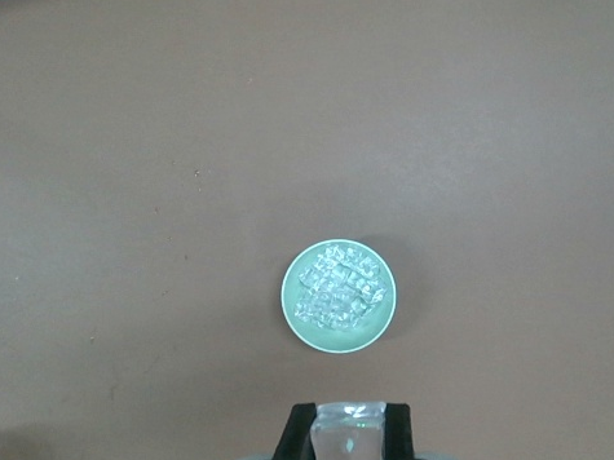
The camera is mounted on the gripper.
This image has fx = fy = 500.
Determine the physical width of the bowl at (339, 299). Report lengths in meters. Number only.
0.136

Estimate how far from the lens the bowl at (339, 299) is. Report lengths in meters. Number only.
0.610

